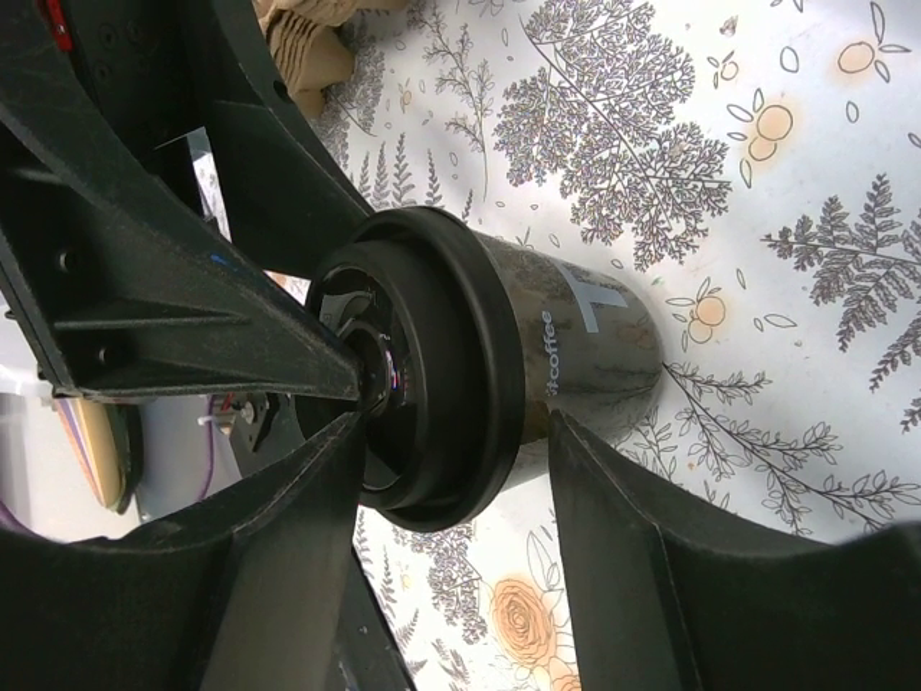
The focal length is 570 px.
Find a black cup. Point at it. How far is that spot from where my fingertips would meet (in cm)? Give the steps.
Where the fingertips would meet: at (455, 424), depth ≈ 14.9 cm
Black cup: at (478, 334), depth ≈ 12.7 cm
Forward = object depth - fingertip depth = 12.7 - 14.9 = -2.2 cm
Right of the fingertips ≈ 0.5 cm
Down from the fingertips ≈ -2.3 cm
Total distance = √(forward² + right² + down²) = √((-2.2)² + 0.5² + (-2.3)²) = 3.2 cm
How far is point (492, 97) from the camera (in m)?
0.263
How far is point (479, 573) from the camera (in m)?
0.279
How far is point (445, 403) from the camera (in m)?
0.126
